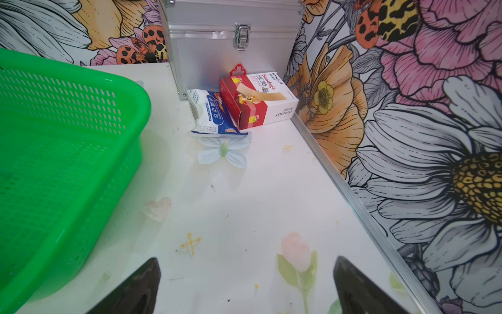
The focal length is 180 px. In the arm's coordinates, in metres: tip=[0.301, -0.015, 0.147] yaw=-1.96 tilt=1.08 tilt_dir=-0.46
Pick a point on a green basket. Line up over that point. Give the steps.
Green basket: at (75, 112)
Going straight down, the gripper lands at: (231, 281)
Gap right in the picture ≈ -0.247 m
Gap up in the picture ≈ 0.194 m
Picture right, in the arm's axes = (cos(yaw), sin(yaw)) = (cos(-1.96), sin(-1.96)) = (-0.379, -0.925)
Picture up, in the arm's axes = (-sin(yaw), cos(yaw)) = (0.925, -0.379)
Move = gap right × picture right + gap up × picture up = -0.247 × (-0.379, -0.925) + 0.194 × (0.925, -0.379) = (0.273, 0.155) m
Goal = tip + move = (0.301, -0.015) + (0.273, 0.155) = (0.574, 0.140) m
Length of the move = √(0.273² + 0.155²) = 0.314 m
Lined up to begin with (within 0.02 m)? 0.314 ≥ 0.02, so no
